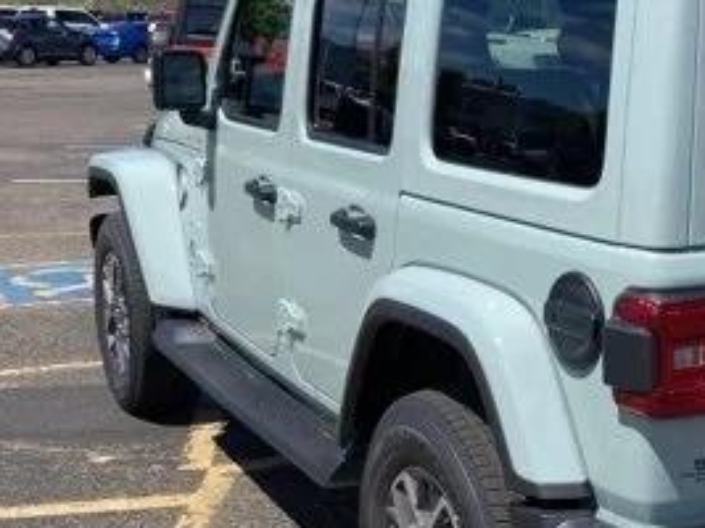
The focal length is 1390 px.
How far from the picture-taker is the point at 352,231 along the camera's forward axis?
142 inches

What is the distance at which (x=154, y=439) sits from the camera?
5697mm

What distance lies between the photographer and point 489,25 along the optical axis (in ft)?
10.3

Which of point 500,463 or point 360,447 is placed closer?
point 500,463

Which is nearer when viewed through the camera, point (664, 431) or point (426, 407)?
point (664, 431)

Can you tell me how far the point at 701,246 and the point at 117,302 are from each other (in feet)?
12.4

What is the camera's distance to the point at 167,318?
5.39 meters

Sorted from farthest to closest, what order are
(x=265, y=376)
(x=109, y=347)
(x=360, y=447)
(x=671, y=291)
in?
1. (x=109, y=347)
2. (x=265, y=376)
3. (x=360, y=447)
4. (x=671, y=291)

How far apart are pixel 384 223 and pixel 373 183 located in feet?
0.44

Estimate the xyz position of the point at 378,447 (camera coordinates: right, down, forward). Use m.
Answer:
(0.06, 0.43, 3.28)

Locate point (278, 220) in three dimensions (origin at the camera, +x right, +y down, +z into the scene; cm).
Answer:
(-21, -13, 420)

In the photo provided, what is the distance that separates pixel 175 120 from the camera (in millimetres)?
5553

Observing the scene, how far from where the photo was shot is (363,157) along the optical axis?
11.9 feet

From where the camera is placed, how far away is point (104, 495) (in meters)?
5.06

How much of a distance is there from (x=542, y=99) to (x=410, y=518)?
103cm

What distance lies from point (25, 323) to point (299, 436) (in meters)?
4.28

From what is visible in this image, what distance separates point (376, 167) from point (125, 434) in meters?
2.62

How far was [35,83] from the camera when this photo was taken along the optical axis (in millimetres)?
34642

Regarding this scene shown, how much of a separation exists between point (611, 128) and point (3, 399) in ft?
14.1

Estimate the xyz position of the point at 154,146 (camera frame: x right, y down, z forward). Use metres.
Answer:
(-0.80, -0.48, 5.84)

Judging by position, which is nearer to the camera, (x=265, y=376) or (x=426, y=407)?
(x=426, y=407)

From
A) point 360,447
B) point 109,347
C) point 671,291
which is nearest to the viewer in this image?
point 671,291

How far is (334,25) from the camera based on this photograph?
4008 millimetres
